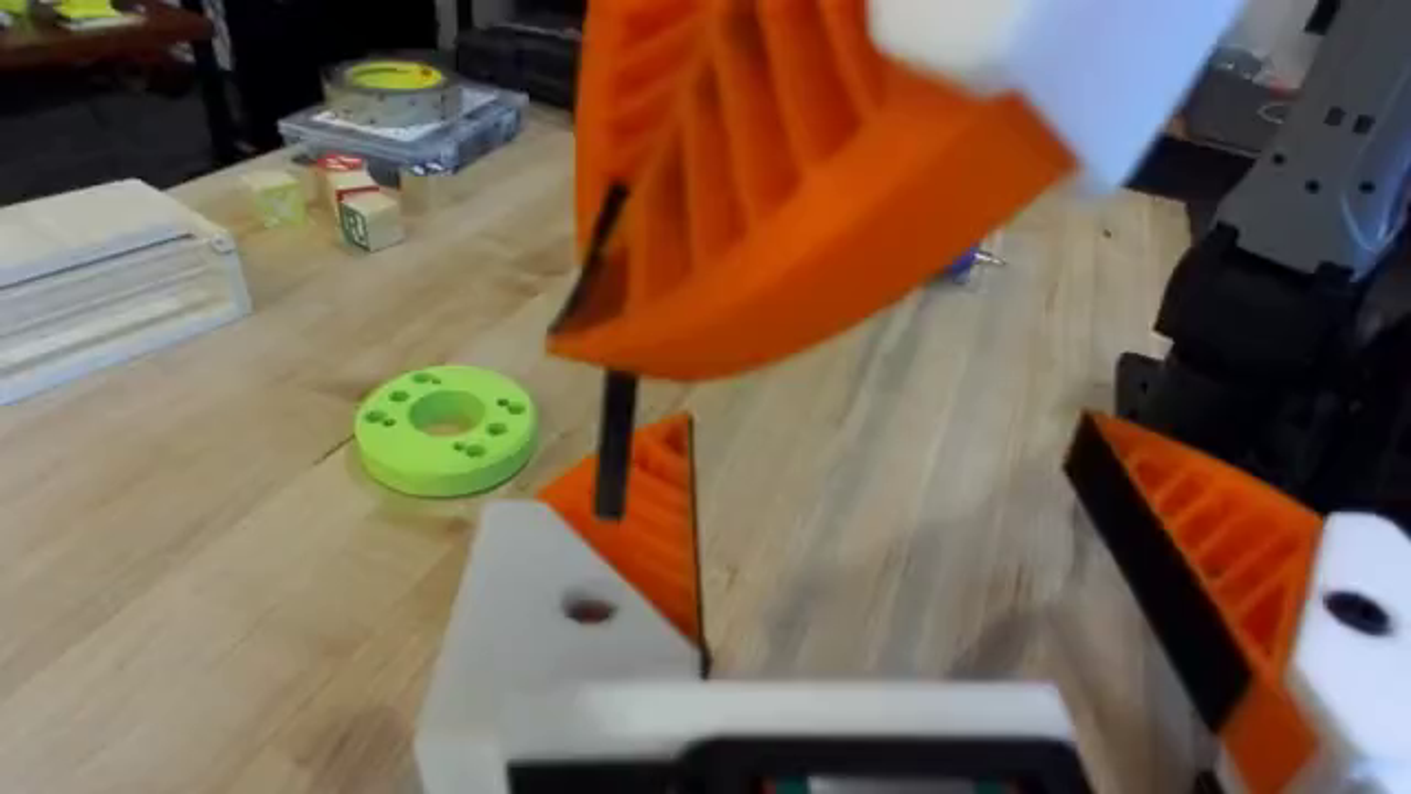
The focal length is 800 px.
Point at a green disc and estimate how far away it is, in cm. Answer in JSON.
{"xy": [448, 420], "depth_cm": 42.9}
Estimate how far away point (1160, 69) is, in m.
0.078
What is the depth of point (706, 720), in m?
0.085
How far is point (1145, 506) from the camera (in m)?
0.133
